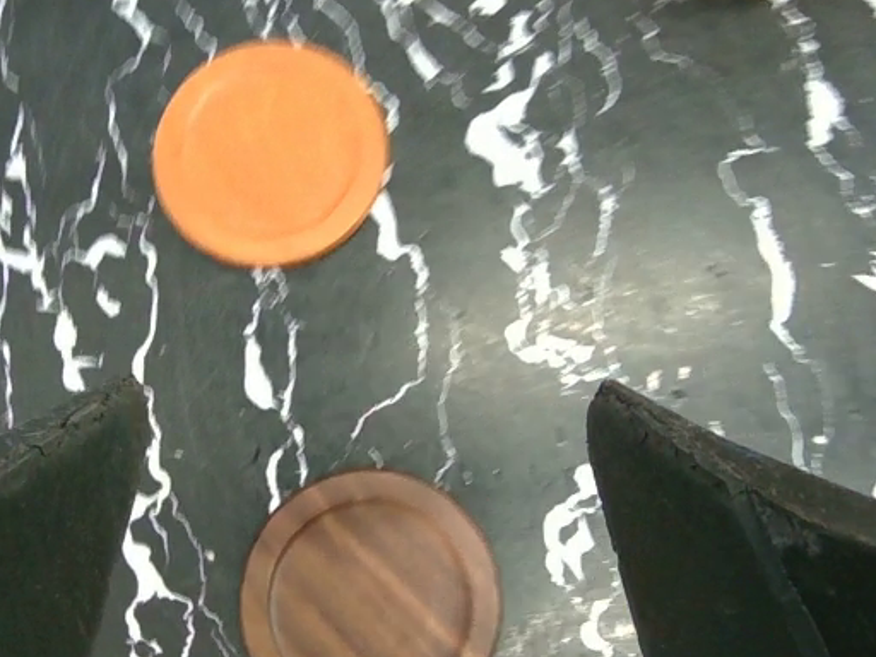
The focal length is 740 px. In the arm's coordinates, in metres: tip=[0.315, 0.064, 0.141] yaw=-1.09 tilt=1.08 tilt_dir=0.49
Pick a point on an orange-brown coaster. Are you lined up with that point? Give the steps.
Orange-brown coaster: at (372, 582)
Where the gripper would land, going straight down: (377, 419)
Error right in the image ≈ -0.002 m
Error up in the image ≈ -0.055 m
Image right, in the arm's axes = (cos(yaw), sin(yaw)) = (cos(-1.09), sin(-1.09)) = (0.462, -0.887)
Image up, in the arm's axes = (-sin(yaw), cos(yaw)) = (0.887, 0.462)
Move = error right × image right + error up × image up = -0.002 × (0.462, -0.887) + (-0.055) × (0.887, 0.462) = (-0.050, -0.024) m
Target = tip + move = (0.315, 0.064) + (-0.050, -0.024) = (0.265, 0.040) m
Distance to move = √((-0.050)² + (-0.024)²) = 0.055 m
Lined up (within 0.02 m)? 0.055 ≥ 0.02, so no
